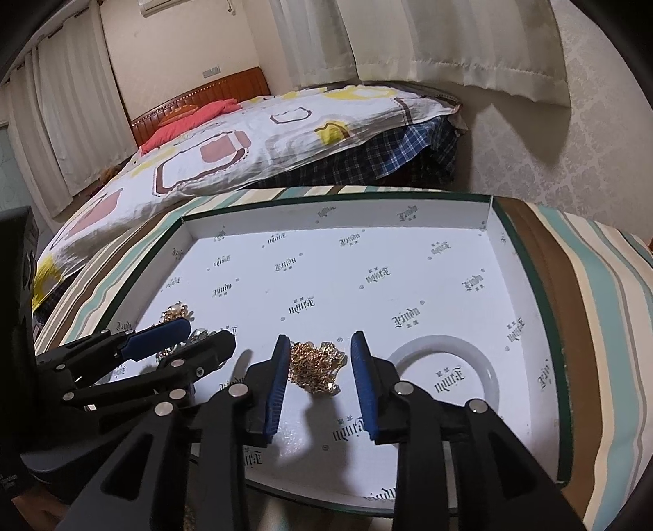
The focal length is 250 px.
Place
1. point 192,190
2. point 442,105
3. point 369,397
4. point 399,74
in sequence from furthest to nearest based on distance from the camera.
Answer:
point 399,74 → point 442,105 → point 192,190 → point 369,397

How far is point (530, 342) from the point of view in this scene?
106mm

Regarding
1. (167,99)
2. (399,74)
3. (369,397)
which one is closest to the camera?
(369,397)

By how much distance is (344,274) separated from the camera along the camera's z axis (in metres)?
0.19

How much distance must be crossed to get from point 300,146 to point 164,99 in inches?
89.33

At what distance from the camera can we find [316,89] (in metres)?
1.09

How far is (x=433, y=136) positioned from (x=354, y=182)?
268 mm

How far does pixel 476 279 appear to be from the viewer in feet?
0.52

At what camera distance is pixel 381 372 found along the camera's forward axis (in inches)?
3.34

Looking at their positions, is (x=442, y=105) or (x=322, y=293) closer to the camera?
(x=322, y=293)

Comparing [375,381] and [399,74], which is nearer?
[375,381]

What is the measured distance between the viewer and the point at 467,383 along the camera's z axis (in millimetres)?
110

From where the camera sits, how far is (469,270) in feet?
0.54

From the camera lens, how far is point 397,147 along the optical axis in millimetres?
631

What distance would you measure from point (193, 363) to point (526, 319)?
0.627 feet

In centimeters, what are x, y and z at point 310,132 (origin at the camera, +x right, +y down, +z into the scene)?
(-3.7, -32.8, 55.5)

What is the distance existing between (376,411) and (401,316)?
0.09 metres

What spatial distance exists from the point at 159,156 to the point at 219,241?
2.664 feet

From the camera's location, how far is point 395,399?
7.0 centimetres

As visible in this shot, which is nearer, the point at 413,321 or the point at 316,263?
the point at 413,321

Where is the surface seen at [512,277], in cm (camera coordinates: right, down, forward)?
(12.9, 0.6, 13.9)

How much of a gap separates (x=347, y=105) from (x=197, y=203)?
50.1 cm

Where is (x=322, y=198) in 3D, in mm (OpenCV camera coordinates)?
(-3, -59, 216)
